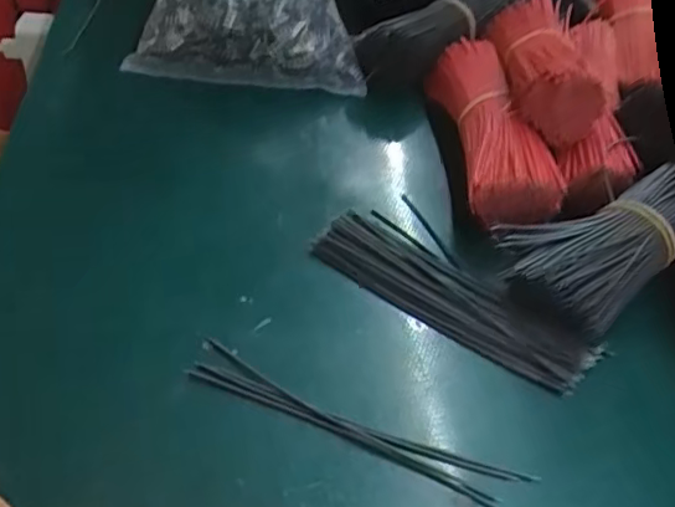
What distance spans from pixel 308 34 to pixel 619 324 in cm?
20.7

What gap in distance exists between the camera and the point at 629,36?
1.293ft

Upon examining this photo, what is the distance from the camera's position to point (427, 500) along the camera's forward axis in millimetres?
225

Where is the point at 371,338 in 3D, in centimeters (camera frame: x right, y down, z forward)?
(1.3, 3.3, 26.7)

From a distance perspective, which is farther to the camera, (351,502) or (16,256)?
(16,256)

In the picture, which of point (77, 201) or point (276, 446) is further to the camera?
point (77, 201)

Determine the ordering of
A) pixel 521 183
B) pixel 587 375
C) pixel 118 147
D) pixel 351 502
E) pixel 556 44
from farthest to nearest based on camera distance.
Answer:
1. pixel 118 147
2. pixel 556 44
3. pixel 521 183
4. pixel 587 375
5. pixel 351 502

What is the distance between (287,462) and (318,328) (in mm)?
58

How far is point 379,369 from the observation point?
257mm

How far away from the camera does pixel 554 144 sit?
0.325m

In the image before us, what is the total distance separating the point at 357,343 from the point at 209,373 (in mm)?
57

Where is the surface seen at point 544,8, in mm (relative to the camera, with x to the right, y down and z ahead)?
(116, -138, 389)

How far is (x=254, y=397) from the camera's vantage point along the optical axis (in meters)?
0.241

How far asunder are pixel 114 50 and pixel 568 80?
23.1 centimetres

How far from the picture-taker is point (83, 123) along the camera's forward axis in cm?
35.7

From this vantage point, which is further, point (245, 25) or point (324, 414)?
point (245, 25)

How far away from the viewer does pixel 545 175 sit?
0.989 ft

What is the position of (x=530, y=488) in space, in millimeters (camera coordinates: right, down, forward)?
(65, 79, 233)

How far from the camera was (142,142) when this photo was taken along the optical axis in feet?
1.212

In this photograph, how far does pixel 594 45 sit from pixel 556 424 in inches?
8.93

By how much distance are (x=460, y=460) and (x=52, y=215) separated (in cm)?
23.9

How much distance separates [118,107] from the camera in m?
0.367

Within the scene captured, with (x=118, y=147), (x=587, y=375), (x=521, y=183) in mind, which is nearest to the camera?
(x=587, y=375)
